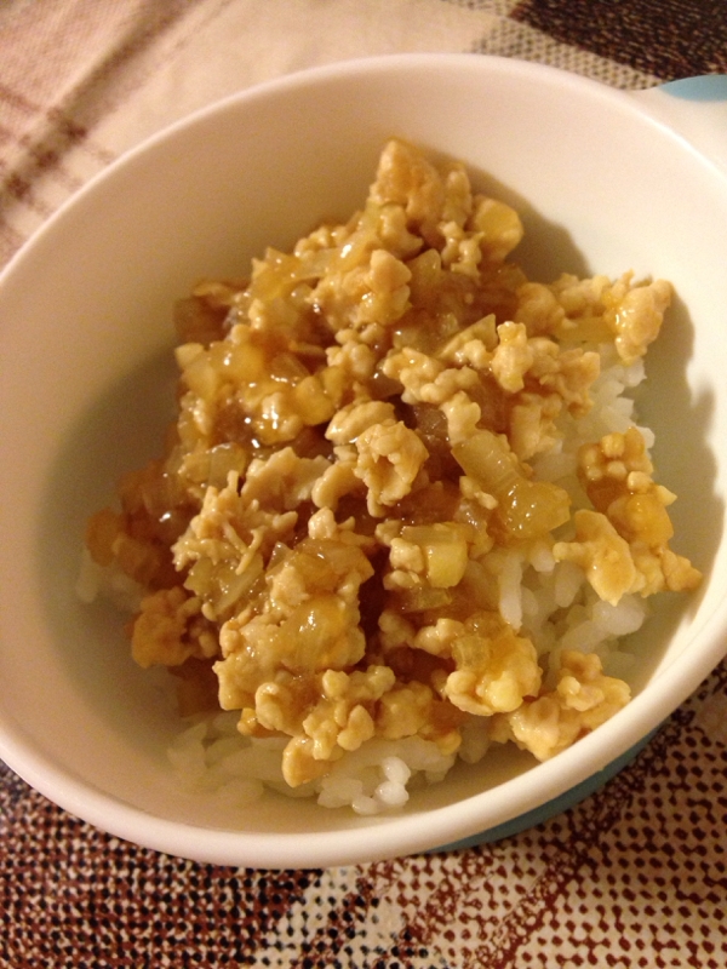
Operator: So how far away from us is the rice bowl dish at pixel (395, 503) in this picture?
Robot: It's roughly 7.5 inches from the lens.
Operator: Straight-line distance, the rice bowl dish at pixel (395, 503) to the spot at pixel (441, 510)?
Robot: Best guess: 0.3 inches.
Operator: Depth reading at the spot at pixel (278, 414)?
Robot: The camera is 7.9 inches from the spot at pixel (278, 414).
Operator: I want to know how far the spot at pixel (121, 225) is from the spot at pixel (278, 414).
Robot: About 1.7 inches, straight-line.
Operator: Can you tell how far the spot at pixel (530, 200) is from the camera?
Robot: Approximately 8.5 inches.
Operator: Guess how far the spot at pixel (121, 225) is from the lens.
Robot: Looks like 8.6 inches.
